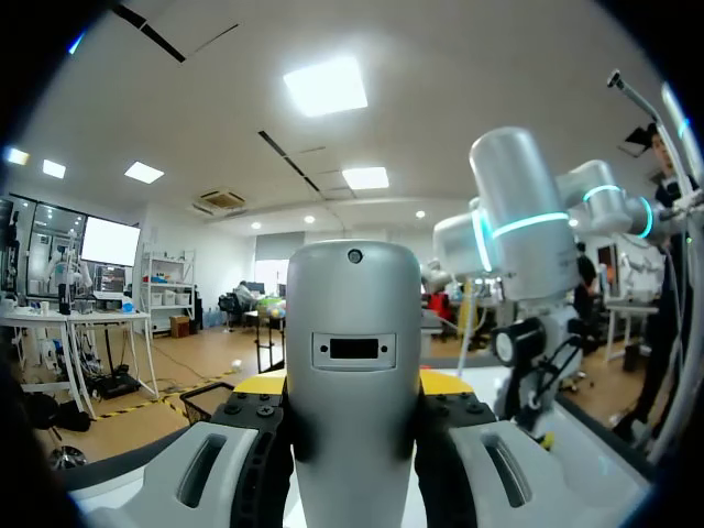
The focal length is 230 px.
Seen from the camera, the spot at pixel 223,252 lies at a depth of 4.9 m.
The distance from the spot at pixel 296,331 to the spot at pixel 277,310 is 2.2 m.
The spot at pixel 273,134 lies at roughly 2.1 m from the camera.
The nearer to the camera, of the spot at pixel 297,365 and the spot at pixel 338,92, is the spot at pixel 297,365.
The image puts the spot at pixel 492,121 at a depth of 1.7 m.
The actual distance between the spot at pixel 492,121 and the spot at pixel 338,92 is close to 1.6 m.
